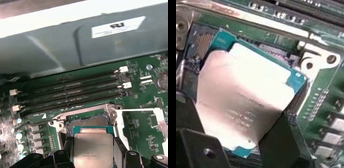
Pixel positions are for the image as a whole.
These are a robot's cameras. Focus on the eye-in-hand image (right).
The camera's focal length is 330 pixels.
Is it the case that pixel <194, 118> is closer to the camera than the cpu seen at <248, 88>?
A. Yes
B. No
A.
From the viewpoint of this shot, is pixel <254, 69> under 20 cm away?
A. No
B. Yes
B.
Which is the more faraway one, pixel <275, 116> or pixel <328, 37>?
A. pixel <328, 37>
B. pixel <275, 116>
A.
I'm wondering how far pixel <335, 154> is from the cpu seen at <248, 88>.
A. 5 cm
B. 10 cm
B.
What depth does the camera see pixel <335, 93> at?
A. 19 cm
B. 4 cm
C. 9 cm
A.
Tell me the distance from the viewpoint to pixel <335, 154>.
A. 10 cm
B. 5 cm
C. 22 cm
C.
